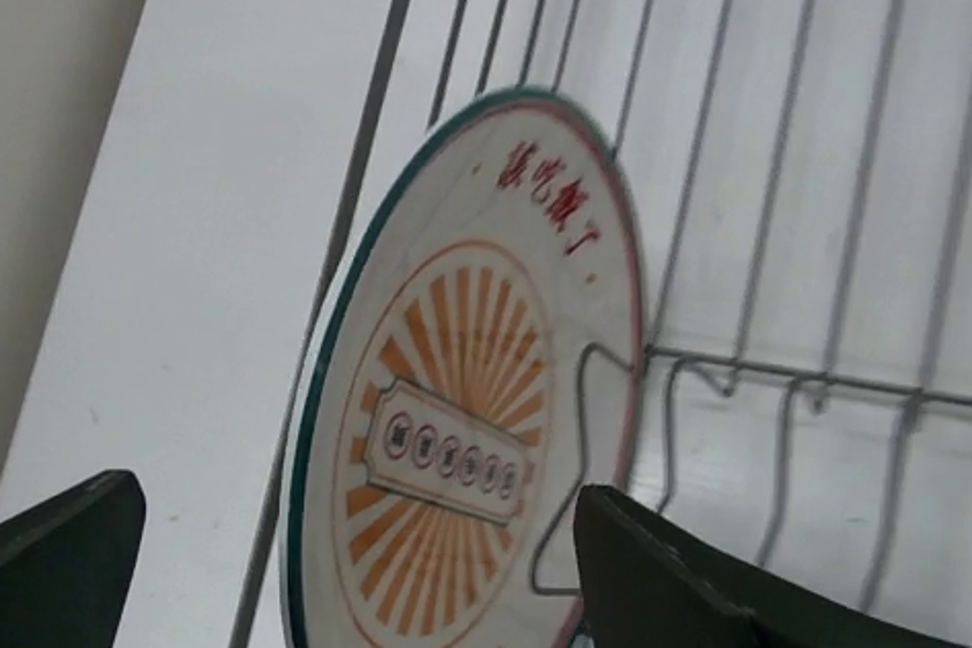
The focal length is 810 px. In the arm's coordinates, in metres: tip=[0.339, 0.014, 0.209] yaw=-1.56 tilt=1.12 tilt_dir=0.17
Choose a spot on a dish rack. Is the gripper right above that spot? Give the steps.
Dish rack: at (808, 77)
Where the gripper would land: (528, 541)
Error right in the picture ≈ 0.122 m
Error up in the picture ≈ 0.186 m
Picture right, in the arm's axes = (cos(yaw), sin(yaw)) = (cos(-1.56), sin(-1.56)) = (0.011, -1.000)
Picture up, in the arm's axes = (-sin(yaw), cos(yaw)) = (1.000, 0.011)
Move = error right * picture right + error up * picture up = 0.122 * (0.011, -1.000) + 0.186 * (1.000, 0.011) = (0.187, -0.120) m
New position = tip + move = (0.339, 0.014) + (0.187, -0.120) = (0.526, -0.106) m
Distance to move = sqrt(0.187^2 + (-0.120)^2) = 0.222 m
Lined up (within 0.02 m)? 0.222 >= 0.02, so no
